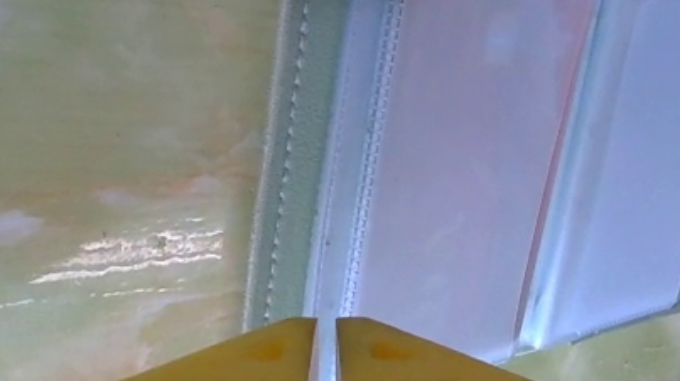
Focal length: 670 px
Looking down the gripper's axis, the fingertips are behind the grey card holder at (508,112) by 5.2 centimetres.
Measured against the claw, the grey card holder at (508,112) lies right.
